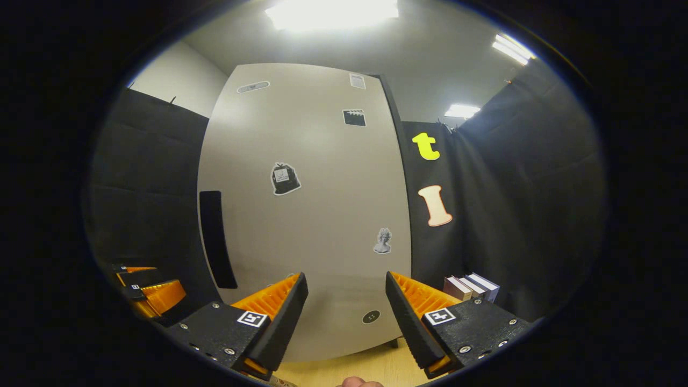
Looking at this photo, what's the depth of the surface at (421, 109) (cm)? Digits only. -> 204.3
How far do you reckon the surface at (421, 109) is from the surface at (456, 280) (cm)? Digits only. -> 253.2
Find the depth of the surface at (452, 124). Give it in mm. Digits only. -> 1173
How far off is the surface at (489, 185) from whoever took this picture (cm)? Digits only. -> 73.9
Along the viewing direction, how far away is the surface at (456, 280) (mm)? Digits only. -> 408
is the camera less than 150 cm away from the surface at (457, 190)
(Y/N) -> Y
